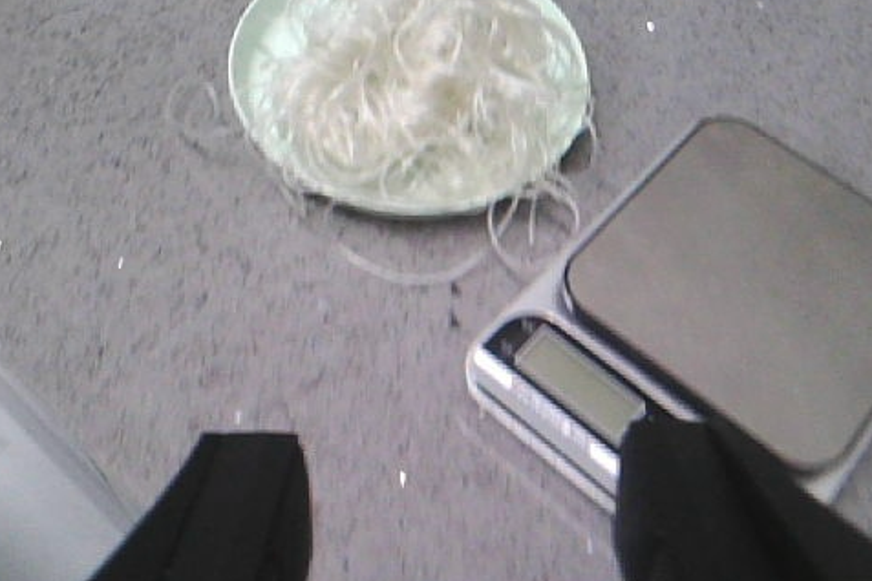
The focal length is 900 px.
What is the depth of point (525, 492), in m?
0.373
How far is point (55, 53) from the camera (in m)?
0.472
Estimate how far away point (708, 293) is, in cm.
38.9
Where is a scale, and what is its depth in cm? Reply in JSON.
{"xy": [746, 291], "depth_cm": 39.1}
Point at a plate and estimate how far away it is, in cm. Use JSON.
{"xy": [262, 39], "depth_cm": 47.4}
